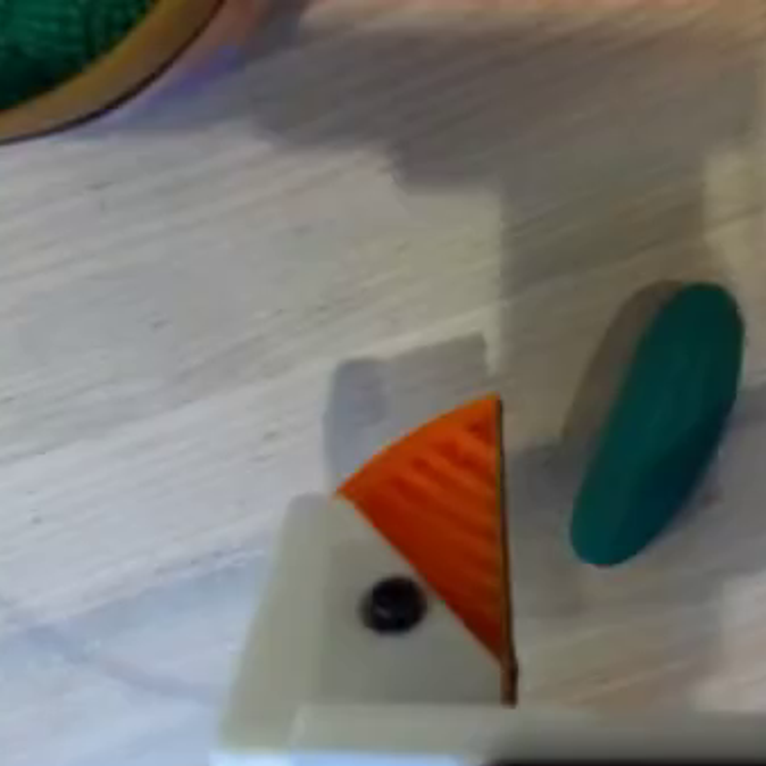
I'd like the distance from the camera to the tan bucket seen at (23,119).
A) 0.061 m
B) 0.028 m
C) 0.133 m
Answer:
C) 0.133 m
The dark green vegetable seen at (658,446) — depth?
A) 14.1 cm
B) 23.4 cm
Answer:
B) 23.4 cm
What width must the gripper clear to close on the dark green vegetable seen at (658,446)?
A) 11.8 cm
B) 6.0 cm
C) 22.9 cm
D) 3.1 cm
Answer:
D) 3.1 cm
